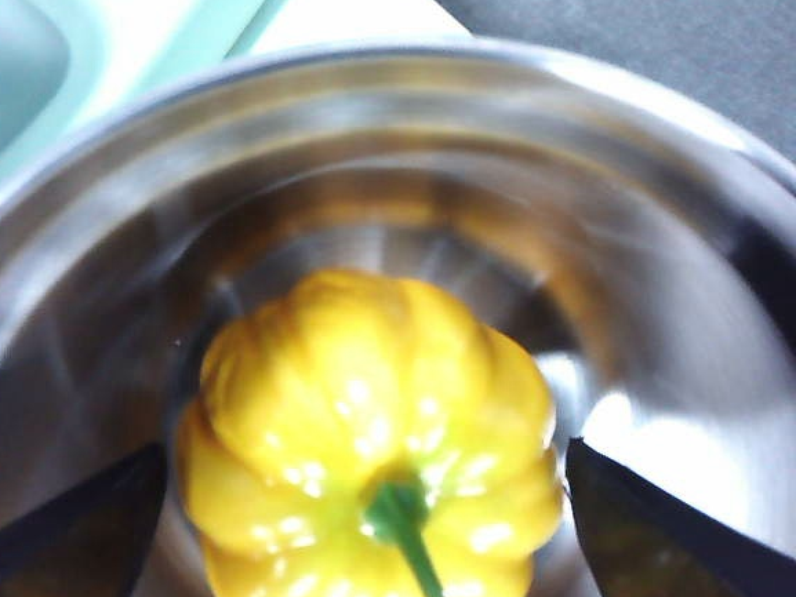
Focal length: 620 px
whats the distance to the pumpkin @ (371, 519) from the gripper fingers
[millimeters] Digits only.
19

